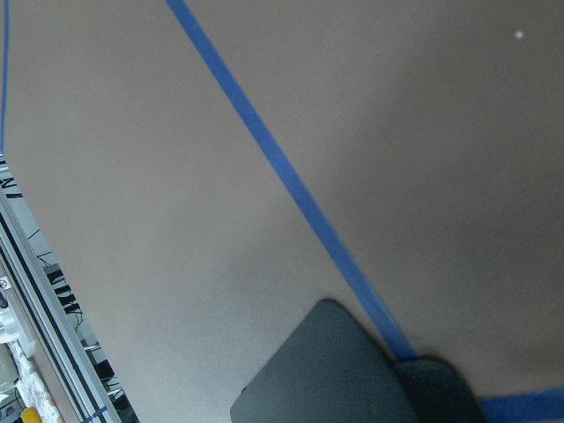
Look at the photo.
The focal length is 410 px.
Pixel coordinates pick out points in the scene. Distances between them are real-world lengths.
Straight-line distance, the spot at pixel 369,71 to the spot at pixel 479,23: 3.6 centimeters.
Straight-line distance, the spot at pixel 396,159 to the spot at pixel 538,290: 5.8 centimeters.
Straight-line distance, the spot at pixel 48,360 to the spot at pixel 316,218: 101.9 centimeters.
